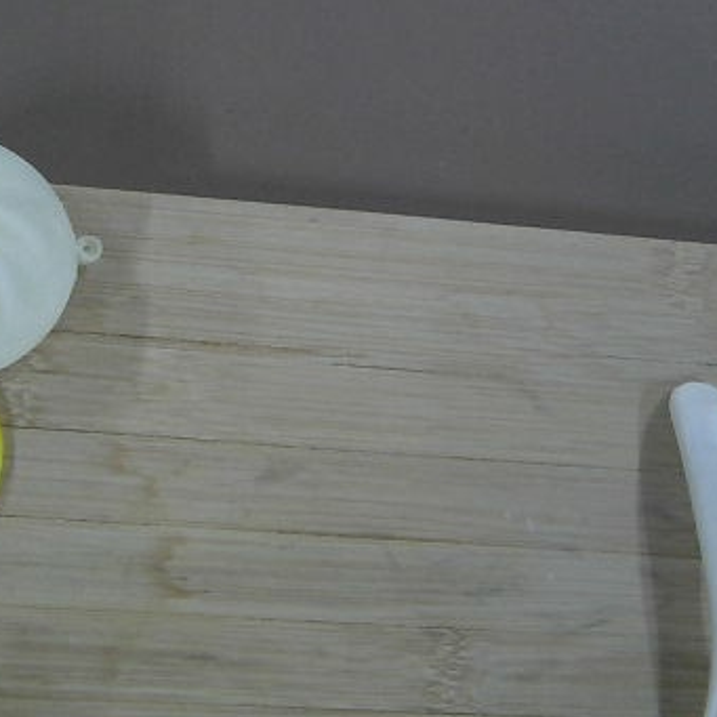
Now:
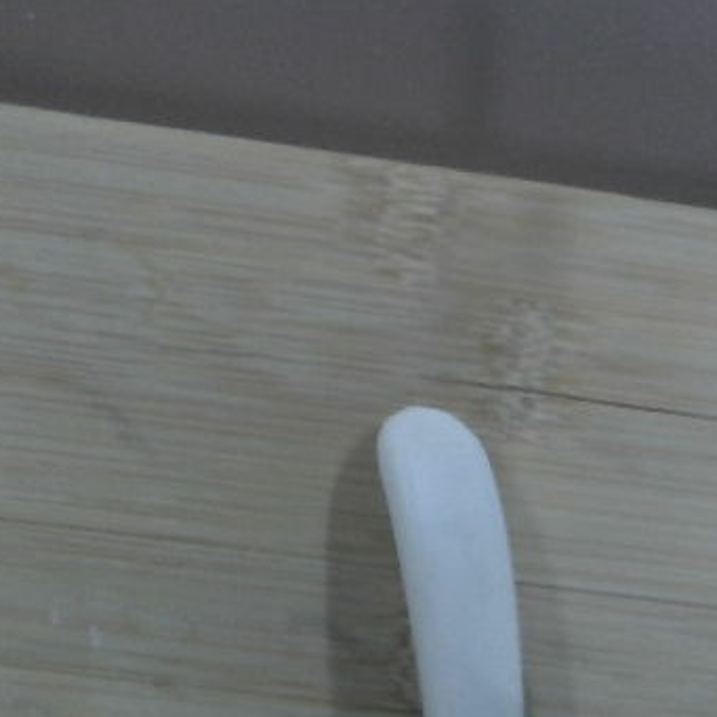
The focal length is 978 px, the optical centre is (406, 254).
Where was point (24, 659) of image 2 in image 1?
[490, 540]
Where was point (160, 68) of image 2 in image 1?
[524, 192]
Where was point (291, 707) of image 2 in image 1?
[641, 559]
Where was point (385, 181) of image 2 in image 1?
[671, 252]
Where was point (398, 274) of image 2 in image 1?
[682, 305]
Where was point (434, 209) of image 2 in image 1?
[699, 266]
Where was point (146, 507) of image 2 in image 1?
[552, 448]
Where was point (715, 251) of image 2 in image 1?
out of view
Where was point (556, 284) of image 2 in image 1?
out of view
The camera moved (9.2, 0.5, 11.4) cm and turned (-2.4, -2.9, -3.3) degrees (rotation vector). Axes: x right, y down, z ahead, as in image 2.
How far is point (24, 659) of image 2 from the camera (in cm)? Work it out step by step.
Match in image 1: (490, 540)
Lens distortion: small
With the camera's turn undone = (490, 540) rotated by (2.4, 2.9, 3.3) degrees = (523, 503)
Shift in x = 523 - 24 = 499 px
Pixels from centre = 523 - 406 = 117 px
Depth = (focal length * move right - pixels from centre * move ahead) / shift = (978 * 9.2 - 117 * 11.4) / 499 = (8997.6 - 1333.8) / 499 = 7663.8 / 499 = 15.4 cm
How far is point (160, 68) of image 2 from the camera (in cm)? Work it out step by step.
Match in image 1: (524, 192)
Lens distortion: small
With the camera's turn undone = (524, 192) rotated by (2.4, 2.9, 3.3) degrees = (580, 159)
Shift in x = 580 - 160 = 420 px
Pixels from centre = 580 - 406 = 174 px
Depth = (focal length * move right - pixels from centre * move ahead) / shift = (978 * 9.2 - 174 * 11.4) / 420 = (8997.6 - 1983.6) / 420 = 7014 / 420 = 16.7 cm
